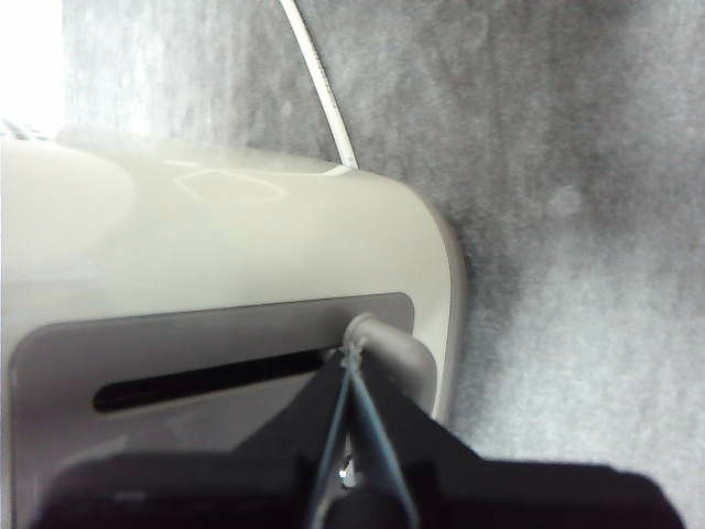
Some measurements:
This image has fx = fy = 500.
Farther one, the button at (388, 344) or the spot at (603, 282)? The spot at (603, 282).
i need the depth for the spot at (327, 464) ~85 millimetres.
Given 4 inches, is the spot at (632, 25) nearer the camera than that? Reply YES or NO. NO.
